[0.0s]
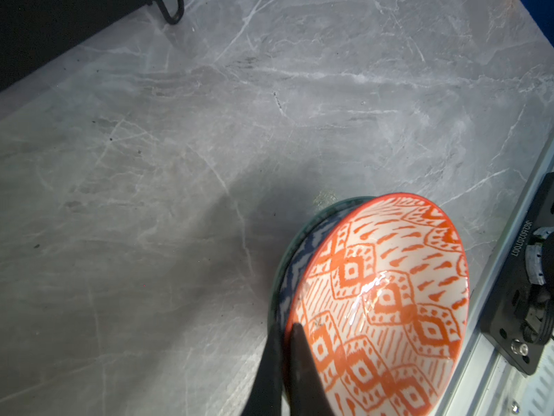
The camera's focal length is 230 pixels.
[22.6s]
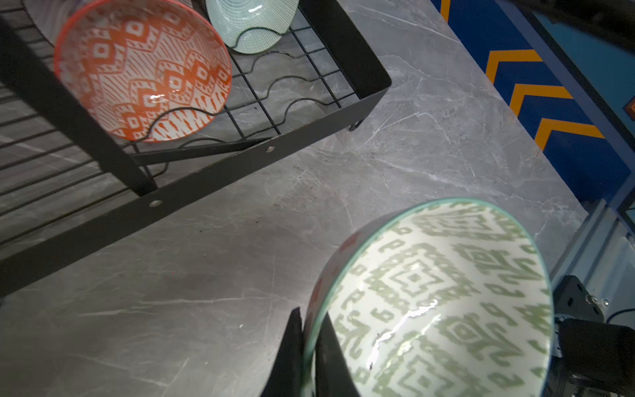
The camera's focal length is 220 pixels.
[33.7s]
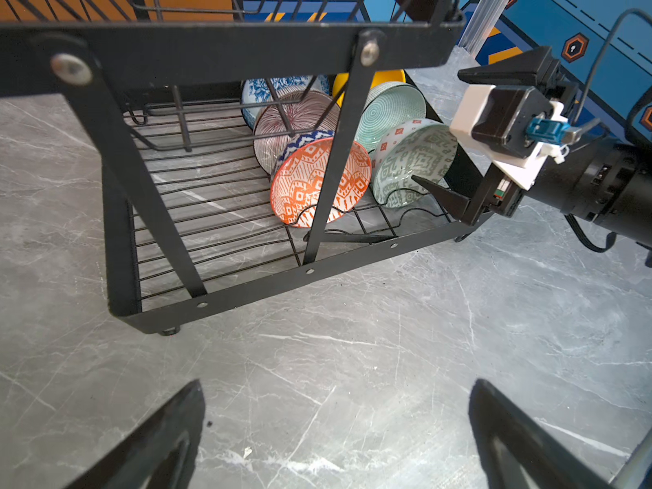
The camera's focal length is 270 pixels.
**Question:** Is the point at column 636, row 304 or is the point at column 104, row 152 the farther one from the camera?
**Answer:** The point at column 636, row 304

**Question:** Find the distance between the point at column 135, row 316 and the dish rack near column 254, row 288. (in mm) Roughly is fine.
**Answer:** Around 93 millimetres

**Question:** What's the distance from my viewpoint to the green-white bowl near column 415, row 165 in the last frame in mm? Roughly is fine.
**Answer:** Around 353 millimetres

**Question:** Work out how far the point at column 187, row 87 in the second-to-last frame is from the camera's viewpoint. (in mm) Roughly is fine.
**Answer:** Around 227 millimetres

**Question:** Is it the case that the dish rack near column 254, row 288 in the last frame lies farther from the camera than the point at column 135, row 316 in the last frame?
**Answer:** Yep

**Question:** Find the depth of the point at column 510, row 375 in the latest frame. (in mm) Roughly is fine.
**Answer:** Around 310 millimetres

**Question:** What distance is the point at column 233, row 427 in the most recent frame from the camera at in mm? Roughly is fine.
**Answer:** Around 250 millimetres

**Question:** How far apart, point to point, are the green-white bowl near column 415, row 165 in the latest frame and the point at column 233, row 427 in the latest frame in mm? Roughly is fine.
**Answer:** Around 334 millimetres

